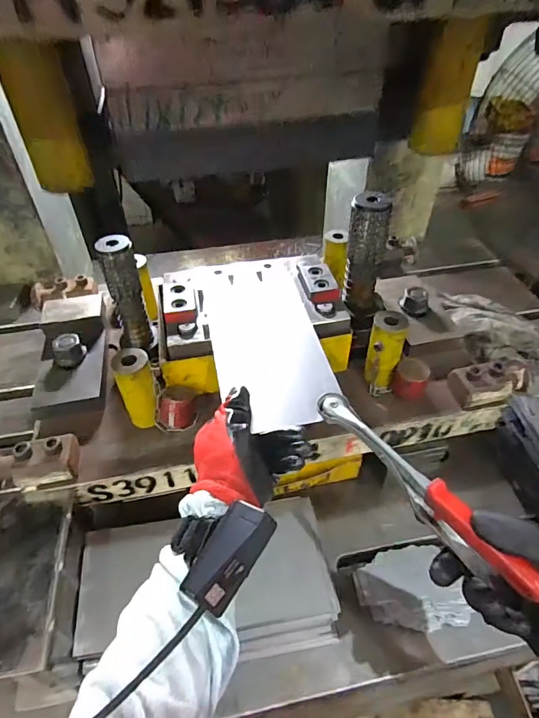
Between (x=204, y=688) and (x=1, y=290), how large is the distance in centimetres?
87.8

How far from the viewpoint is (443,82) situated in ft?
1.10

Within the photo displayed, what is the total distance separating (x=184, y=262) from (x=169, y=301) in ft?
2.91

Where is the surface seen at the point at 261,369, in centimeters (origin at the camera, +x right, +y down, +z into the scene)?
(-0.9, 1.1, 48.1)

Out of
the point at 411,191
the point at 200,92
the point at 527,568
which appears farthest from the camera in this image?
the point at 411,191

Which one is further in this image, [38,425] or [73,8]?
[38,425]

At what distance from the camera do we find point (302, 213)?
1.91 meters

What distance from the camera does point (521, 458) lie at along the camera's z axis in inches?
23.96

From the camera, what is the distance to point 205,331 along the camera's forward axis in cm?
52.0

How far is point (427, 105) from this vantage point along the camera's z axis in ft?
1.15

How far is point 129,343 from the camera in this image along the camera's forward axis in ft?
1.94

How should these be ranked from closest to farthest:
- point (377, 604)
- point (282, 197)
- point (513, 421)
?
point (377, 604)
point (513, 421)
point (282, 197)

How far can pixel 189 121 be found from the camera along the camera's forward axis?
1.146ft

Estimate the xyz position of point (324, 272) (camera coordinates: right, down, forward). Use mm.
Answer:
(73, -114, 585)

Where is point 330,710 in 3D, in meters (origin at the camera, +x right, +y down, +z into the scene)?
(0.149, 0.864, 1.083)

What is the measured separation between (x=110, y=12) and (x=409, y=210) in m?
0.89

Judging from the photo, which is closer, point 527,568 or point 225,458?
point 527,568

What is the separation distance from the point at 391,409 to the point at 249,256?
0.98 metres

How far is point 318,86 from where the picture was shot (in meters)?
0.35

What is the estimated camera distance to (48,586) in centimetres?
40.7

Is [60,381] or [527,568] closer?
[527,568]

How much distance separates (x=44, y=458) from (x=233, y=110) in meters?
0.38

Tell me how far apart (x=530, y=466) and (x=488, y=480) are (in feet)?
0.19
